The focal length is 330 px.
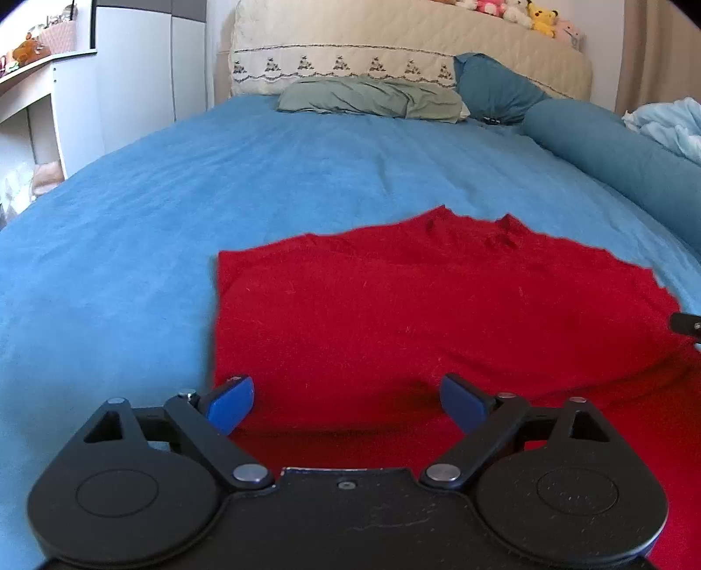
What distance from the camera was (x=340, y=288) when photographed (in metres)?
0.198

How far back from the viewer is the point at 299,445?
0.132 meters

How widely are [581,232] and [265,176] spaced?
1.324ft

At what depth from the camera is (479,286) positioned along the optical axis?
0.207 meters

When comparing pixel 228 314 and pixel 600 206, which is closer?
pixel 228 314

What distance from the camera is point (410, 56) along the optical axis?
1118mm

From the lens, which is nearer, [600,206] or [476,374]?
[476,374]

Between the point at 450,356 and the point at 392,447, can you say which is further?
the point at 450,356

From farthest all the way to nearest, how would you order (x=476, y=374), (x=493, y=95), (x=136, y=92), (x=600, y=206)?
(x=493, y=95), (x=136, y=92), (x=600, y=206), (x=476, y=374)

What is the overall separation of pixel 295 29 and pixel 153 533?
163.0 centimetres

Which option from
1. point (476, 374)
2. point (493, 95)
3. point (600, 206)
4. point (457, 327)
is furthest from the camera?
point (493, 95)

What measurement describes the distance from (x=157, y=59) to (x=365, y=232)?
4.008 ft

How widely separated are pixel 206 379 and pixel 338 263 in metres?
0.114

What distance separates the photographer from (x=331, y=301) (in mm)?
189

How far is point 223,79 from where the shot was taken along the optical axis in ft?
4.217

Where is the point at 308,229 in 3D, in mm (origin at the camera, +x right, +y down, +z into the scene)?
(-30, -62, 267)

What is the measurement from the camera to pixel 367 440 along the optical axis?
13.6 centimetres

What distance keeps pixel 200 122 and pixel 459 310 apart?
2.798 feet

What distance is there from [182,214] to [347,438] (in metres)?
0.266

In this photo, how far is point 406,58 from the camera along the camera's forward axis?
1125 millimetres

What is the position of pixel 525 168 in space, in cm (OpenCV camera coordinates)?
(36.1, -27.3, 53.8)

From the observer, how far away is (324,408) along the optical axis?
141 millimetres

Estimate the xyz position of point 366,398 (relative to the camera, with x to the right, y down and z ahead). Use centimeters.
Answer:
(1.0, 4.3, 14.5)
